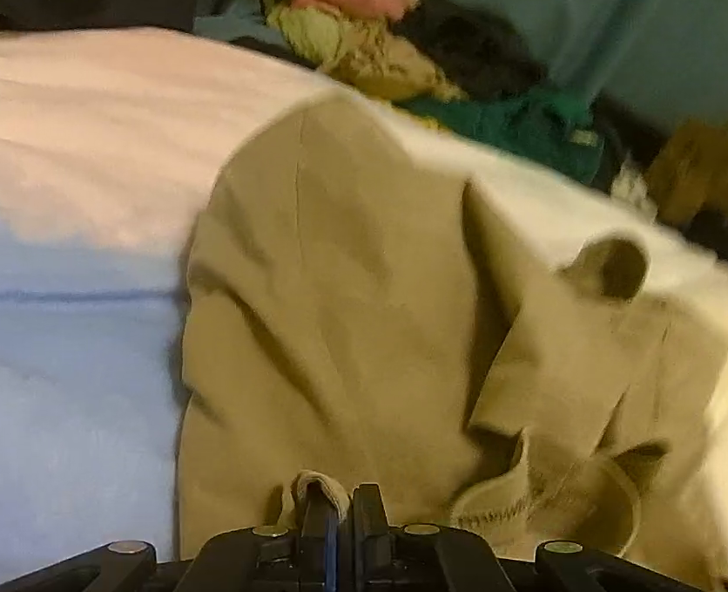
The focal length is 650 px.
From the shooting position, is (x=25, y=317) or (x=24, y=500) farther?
(x=25, y=317)

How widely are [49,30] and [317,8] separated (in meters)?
0.89

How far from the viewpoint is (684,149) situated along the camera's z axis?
145.5 cm

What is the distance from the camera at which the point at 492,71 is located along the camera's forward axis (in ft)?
3.81

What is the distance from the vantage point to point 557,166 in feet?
3.53

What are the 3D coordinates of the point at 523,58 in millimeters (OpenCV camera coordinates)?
(324, -484, 1227)

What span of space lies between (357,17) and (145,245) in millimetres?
1049

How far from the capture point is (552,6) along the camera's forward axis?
1394 millimetres

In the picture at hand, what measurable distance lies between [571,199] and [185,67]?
30.4 centimetres

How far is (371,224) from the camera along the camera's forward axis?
0.656 feet

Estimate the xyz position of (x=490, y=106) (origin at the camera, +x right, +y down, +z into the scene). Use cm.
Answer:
(22.9, -34.4, 112.4)

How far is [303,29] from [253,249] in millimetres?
998

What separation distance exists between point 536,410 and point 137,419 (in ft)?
0.38

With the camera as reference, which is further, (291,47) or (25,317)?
(291,47)

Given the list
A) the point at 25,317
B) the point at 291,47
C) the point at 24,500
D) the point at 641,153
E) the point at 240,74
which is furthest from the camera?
the point at 641,153

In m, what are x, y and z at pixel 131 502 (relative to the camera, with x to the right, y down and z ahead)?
(-0.056, 0.049, 0.142)

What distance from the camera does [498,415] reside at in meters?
0.19

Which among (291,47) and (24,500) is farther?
(291,47)

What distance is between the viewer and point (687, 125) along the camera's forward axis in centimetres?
144.7

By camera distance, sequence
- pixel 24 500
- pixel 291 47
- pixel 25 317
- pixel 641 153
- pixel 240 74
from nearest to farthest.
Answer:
pixel 24 500 < pixel 25 317 < pixel 240 74 < pixel 291 47 < pixel 641 153

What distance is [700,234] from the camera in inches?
43.29

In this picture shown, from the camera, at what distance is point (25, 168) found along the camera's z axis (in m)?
0.21

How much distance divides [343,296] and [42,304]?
0.09 m
